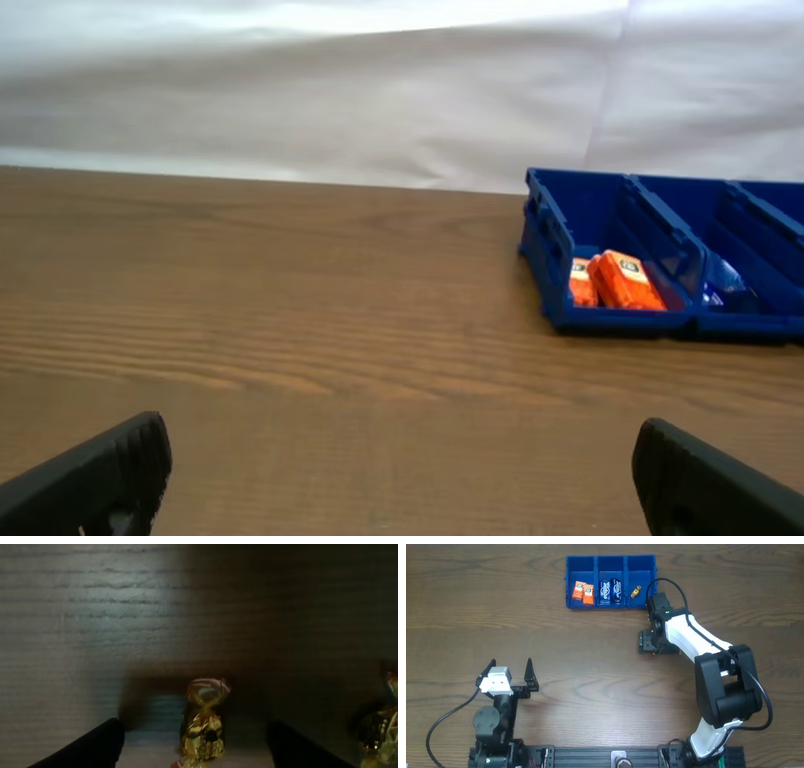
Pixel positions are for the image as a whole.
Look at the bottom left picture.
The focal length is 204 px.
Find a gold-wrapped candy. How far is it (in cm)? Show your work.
Pixel: (204, 724)
Edges: (182, 720), (222, 728)
Size in the image = √((222 − 182)² + (728 − 720)²) = 41 px
Actual size ≈ 1.8 cm
Distance = focal length × actual size ÷ size in the image = 204 × 1.8 ÷ 41 = 9.0 cm
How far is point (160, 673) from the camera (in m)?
0.09
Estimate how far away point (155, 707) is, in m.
0.09
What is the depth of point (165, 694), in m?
0.09
